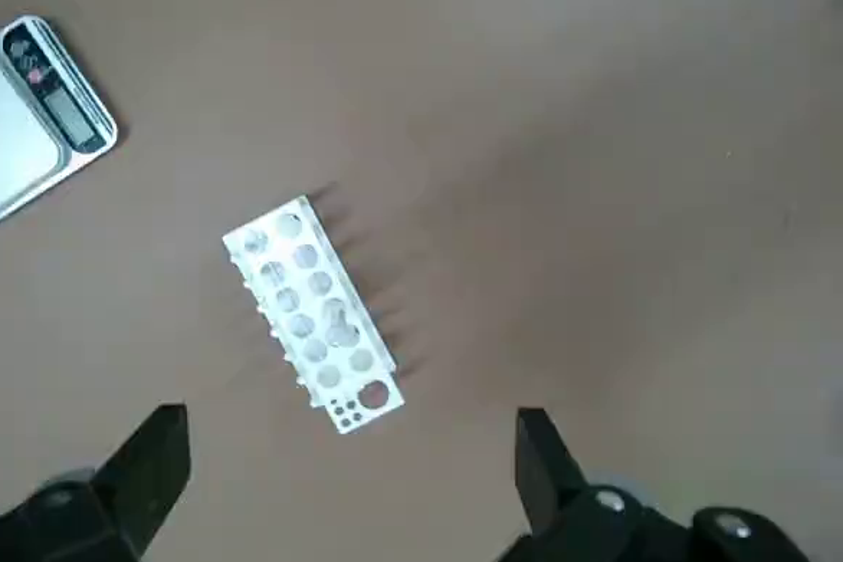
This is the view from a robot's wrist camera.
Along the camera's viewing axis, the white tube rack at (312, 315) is 52 cm out.
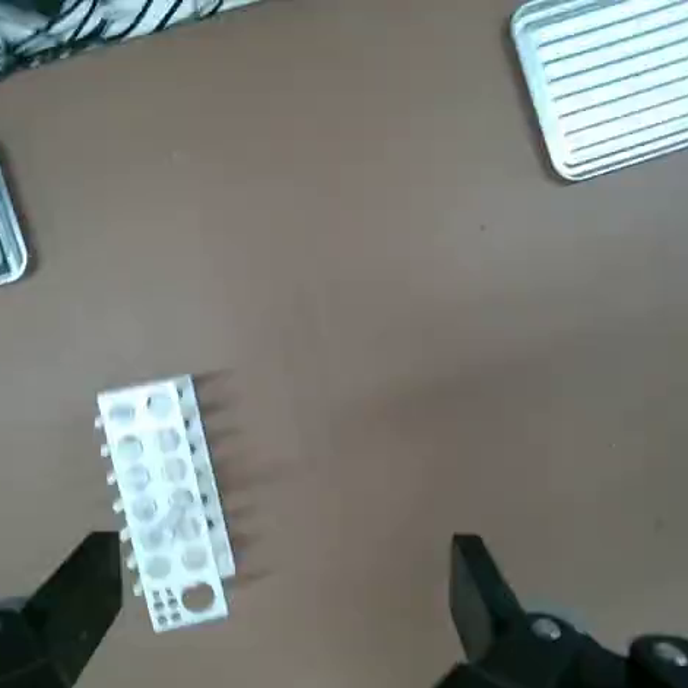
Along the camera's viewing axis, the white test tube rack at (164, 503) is 51 cm out.
